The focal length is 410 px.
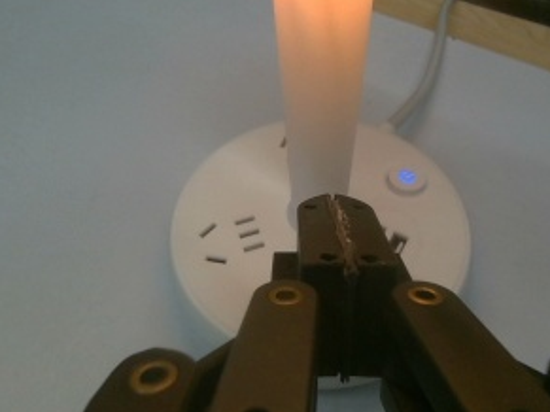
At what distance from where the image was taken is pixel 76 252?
0.622 feet

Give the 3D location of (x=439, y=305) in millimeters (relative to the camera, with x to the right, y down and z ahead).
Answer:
(28, 17, 69)

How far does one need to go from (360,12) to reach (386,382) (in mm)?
77

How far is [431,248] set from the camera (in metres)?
0.15

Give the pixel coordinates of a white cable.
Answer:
(433, 61)

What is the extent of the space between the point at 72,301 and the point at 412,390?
152mm

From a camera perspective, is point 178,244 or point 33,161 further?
point 33,161

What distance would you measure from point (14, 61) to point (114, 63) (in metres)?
0.07

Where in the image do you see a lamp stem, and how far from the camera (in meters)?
[324, 87], 0.103 meters

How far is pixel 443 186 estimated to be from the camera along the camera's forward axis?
164mm

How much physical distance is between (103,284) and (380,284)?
0.14 m

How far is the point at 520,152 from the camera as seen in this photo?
0.702 ft

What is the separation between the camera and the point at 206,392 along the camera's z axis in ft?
0.20

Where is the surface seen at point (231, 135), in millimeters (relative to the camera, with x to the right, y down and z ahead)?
(-24, -40, 233)

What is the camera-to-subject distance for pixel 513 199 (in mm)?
195

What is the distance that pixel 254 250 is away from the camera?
0.493ft

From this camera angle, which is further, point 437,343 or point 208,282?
point 208,282

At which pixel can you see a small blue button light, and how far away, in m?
(405, 178), 0.165 m

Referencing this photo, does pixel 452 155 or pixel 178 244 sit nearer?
pixel 178 244

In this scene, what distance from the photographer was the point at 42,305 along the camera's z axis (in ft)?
0.57
